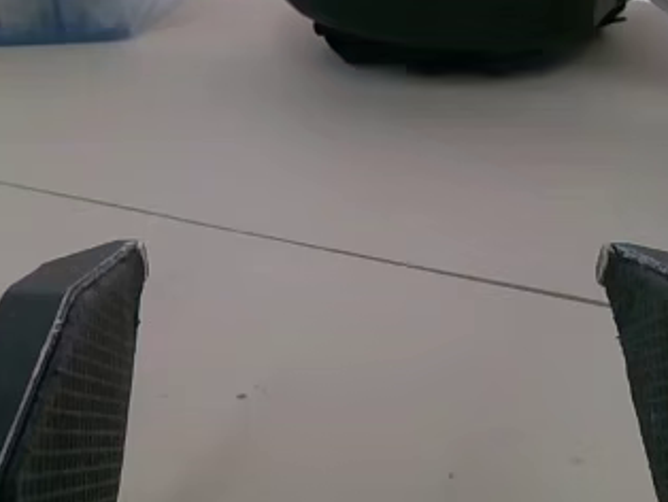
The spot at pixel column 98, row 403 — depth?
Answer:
78 mm
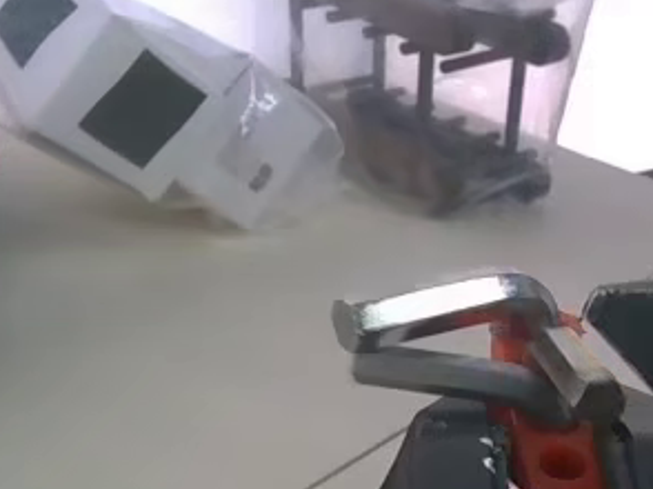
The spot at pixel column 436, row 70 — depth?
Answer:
561 mm
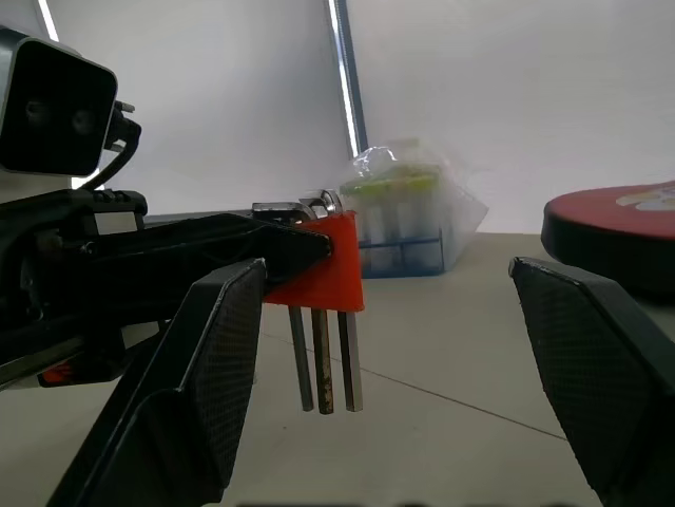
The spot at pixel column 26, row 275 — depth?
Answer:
109 mm
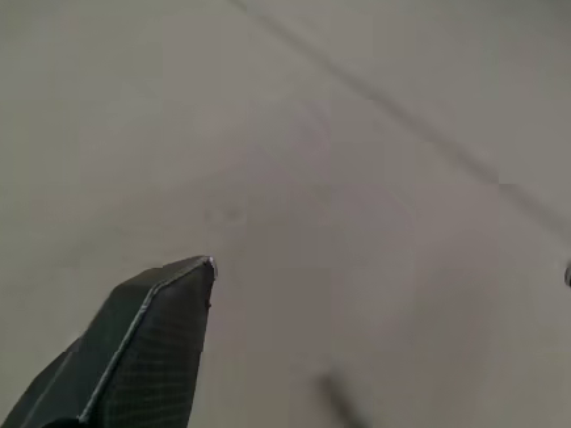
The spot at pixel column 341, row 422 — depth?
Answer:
145 mm
